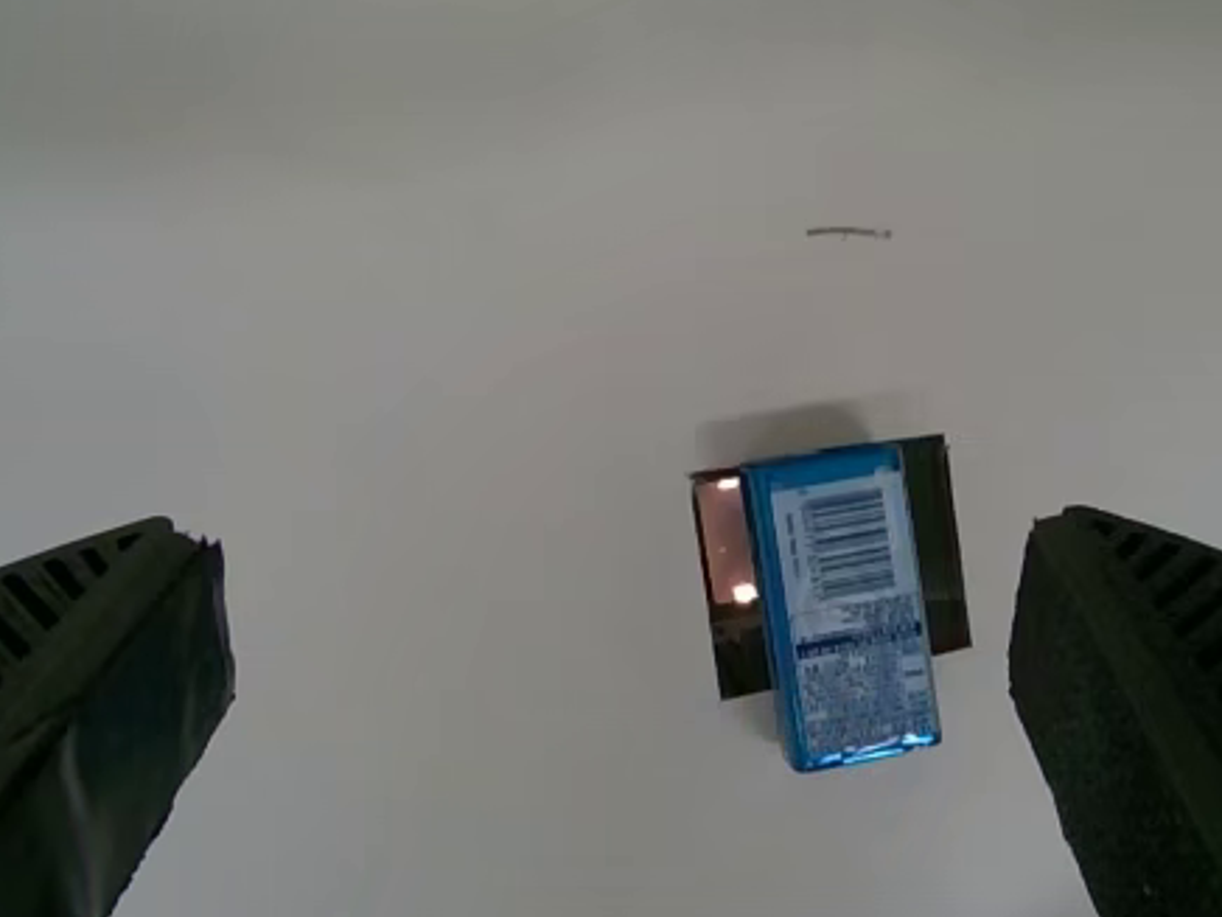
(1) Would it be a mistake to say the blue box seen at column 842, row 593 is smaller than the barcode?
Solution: yes
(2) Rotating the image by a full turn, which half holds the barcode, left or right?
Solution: right
